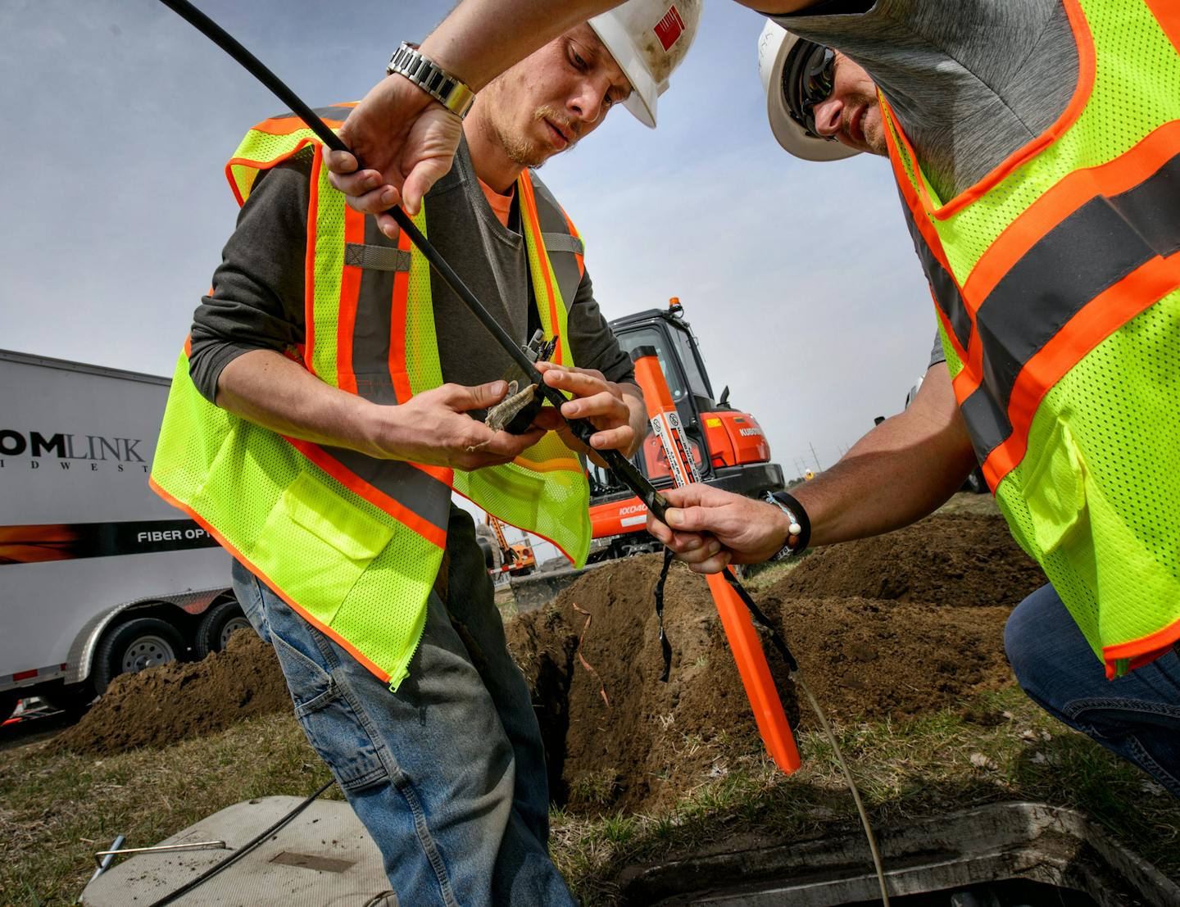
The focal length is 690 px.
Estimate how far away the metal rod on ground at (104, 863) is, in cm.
270.2
